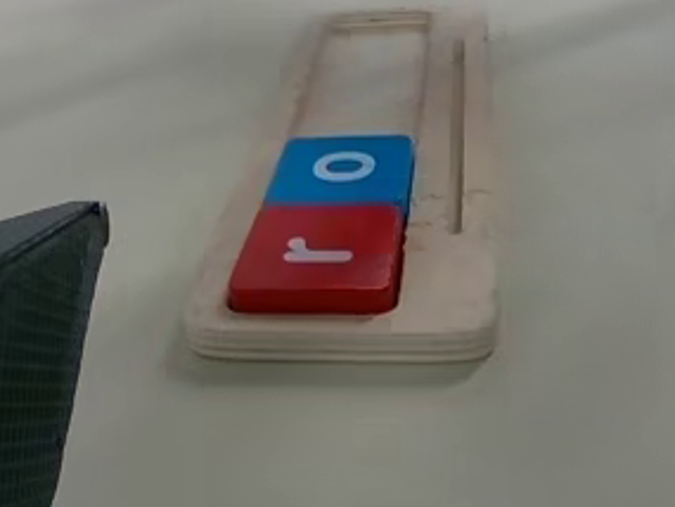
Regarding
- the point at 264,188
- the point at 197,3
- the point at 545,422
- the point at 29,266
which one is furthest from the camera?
the point at 197,3

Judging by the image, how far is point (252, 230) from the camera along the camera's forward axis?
20.5cm

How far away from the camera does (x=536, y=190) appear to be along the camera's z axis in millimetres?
227

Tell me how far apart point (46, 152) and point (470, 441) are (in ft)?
0.54

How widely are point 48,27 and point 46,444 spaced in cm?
31.6

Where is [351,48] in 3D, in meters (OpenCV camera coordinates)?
(0.005, -0.069, 0.309)

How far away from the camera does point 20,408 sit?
7.8 centimetres

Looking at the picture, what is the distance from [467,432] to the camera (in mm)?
164

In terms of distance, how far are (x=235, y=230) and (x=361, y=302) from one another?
4.2cm

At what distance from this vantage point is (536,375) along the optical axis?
17.4cm

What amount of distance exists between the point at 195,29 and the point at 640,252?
8.20 inches

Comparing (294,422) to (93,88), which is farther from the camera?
(93,88)

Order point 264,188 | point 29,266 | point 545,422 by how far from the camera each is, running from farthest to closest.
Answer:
1. point 264,188
2. point 545,422
3. point 29,266

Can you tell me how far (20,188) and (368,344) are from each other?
122 millimetres

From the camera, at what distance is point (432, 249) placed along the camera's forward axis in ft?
0.66

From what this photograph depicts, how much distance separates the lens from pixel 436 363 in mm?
180

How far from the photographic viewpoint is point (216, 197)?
0.24 meters

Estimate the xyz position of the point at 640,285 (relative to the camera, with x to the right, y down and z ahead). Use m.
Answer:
(0.062, 0.007, 0.191)

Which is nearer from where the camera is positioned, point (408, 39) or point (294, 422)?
point (294, 422)

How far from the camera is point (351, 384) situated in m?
0.18

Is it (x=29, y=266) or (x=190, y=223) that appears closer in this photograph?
(x=29, y=266)

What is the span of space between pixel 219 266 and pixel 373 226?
0.03 m

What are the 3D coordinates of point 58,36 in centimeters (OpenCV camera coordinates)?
(-10.9, -8.4, 35.9)
